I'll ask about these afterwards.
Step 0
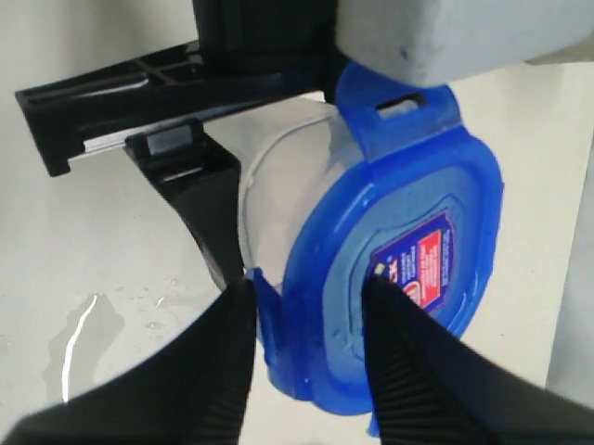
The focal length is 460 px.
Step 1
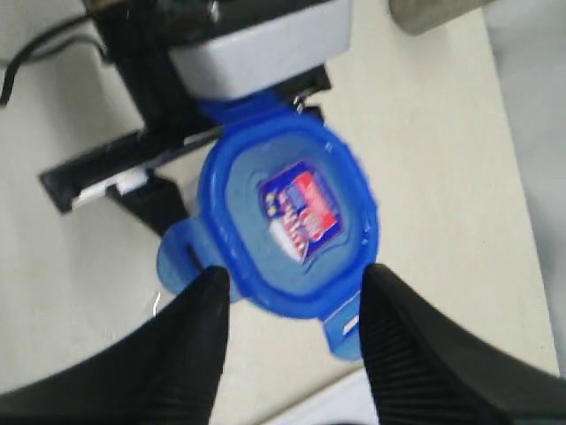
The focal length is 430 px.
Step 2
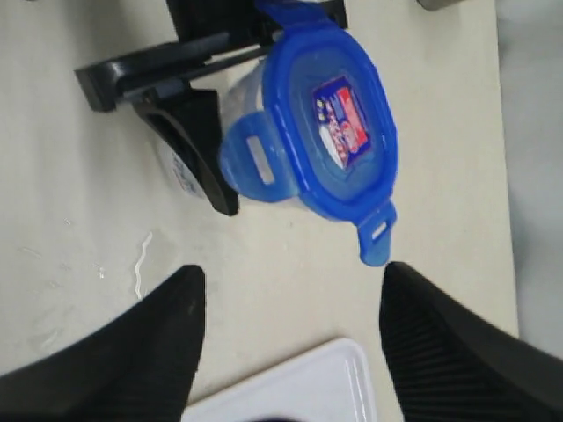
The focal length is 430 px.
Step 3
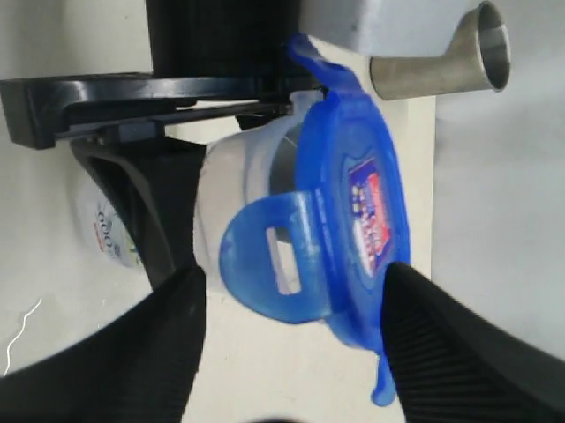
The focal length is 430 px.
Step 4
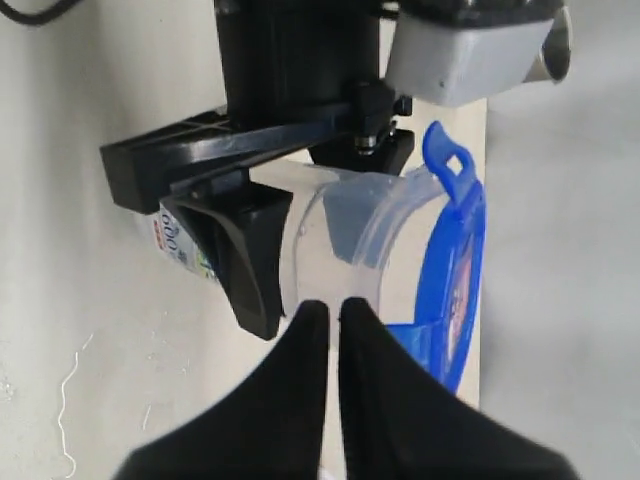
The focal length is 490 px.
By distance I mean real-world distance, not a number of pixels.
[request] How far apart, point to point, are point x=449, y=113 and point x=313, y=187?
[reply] Best guess: 43.5 cm.
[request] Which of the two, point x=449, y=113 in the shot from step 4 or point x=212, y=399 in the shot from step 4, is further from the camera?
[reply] Point x=449, y=113 in the shot from step 4 is further.
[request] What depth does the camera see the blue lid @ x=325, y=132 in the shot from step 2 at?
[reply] 17.0 cm from the camera.
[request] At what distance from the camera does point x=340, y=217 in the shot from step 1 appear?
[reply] Around 18.9 cm.
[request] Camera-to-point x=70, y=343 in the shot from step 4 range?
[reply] Approximately 27.3 cm.
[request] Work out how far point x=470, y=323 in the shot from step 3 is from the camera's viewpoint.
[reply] The depth is 8.4 cm.
